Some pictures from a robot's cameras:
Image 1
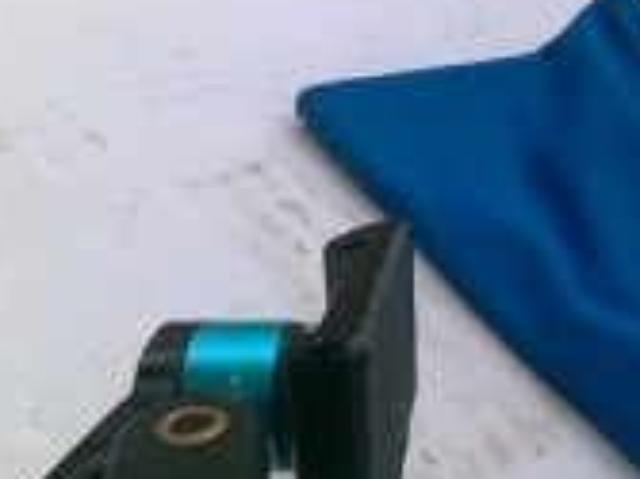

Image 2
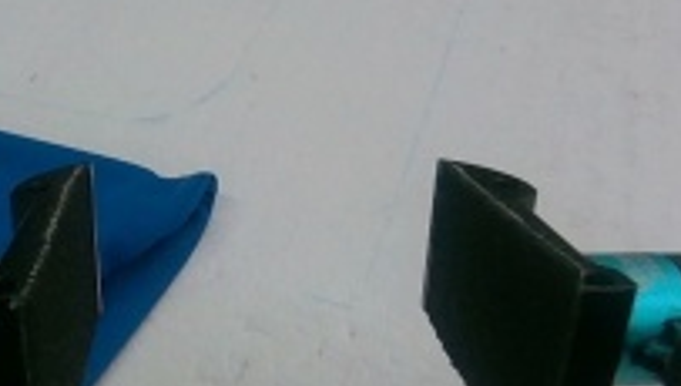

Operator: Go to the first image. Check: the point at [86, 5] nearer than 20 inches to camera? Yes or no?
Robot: Yes
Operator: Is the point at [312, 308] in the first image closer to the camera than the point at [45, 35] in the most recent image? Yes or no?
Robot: Yes
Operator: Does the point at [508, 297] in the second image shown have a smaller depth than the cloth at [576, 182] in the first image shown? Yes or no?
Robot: Yes
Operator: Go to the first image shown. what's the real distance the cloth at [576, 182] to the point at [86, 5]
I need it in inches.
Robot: 7.3
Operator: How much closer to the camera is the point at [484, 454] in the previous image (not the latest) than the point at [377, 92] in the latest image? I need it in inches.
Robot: 2.5
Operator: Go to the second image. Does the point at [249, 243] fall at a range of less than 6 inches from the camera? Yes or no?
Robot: No
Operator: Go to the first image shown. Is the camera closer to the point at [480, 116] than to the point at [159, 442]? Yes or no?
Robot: No
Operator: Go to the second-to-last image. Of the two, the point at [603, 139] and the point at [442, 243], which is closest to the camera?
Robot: point at [442, 243]
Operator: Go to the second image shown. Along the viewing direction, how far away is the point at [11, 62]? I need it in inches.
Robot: 10.9
